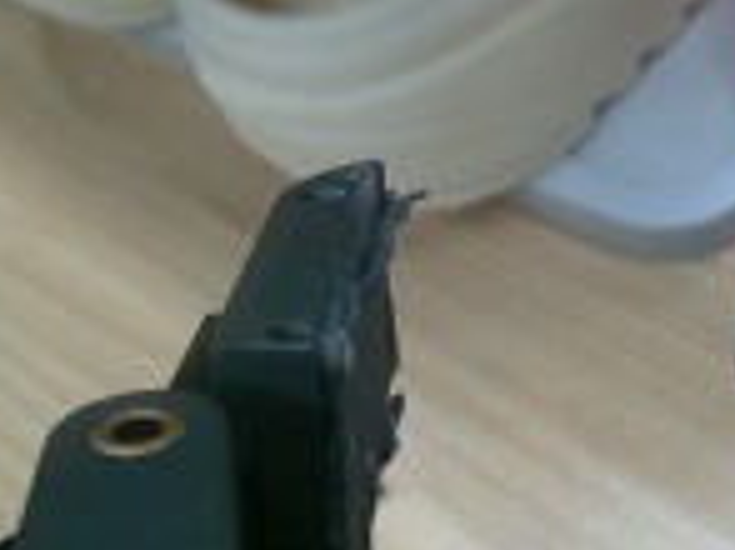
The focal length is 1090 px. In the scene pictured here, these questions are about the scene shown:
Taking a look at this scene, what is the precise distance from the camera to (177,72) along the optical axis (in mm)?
290

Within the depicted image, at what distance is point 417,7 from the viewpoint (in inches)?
7.22

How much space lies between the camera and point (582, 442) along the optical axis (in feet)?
0.662

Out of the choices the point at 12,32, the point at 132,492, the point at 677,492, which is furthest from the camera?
the point at 12,32

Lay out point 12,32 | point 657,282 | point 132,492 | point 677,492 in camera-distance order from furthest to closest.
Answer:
point 12,32
point 657,282
point 677,492
point 132,492

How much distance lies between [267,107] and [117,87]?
10.6 centimetres

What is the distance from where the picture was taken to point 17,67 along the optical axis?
0.314 metres

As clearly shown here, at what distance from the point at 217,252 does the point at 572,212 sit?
0.085m

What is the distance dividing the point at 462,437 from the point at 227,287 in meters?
0.068

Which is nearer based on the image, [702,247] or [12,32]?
[702,247]

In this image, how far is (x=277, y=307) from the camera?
0.081m

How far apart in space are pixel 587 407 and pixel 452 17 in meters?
0.077

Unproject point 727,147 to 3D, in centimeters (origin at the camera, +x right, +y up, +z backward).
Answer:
(7.2, 2.5, -20.9)

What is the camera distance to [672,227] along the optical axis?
0.204m

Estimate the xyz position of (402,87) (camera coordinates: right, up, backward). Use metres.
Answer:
(0.007, 0.033, -0.192)

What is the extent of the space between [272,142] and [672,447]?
9.4 cm

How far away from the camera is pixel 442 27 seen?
7.32 inches

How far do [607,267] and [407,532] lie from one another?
0.065 meters

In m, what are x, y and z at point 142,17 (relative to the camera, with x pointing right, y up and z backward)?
(-0.056, 0.065, -0.276)

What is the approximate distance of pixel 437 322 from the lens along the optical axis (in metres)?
0.225

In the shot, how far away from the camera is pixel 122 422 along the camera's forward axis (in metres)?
0.076

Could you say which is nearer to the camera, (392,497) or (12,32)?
(392,497)

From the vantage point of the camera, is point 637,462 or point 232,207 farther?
point 232,207
